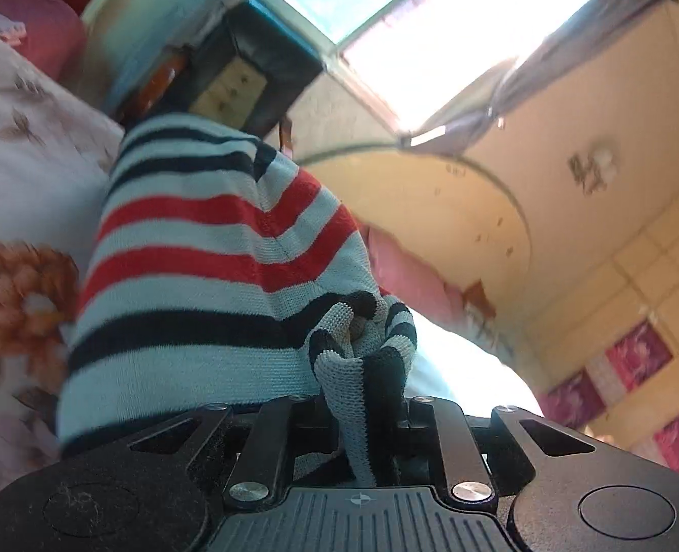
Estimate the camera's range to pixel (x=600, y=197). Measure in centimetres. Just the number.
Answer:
205.0
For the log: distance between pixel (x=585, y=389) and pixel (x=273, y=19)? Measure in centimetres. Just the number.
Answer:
289.9
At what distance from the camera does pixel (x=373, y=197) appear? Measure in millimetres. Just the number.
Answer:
1781
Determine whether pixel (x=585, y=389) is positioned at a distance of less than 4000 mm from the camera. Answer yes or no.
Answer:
Yes
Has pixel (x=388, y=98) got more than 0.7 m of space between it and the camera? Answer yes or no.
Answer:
Yes
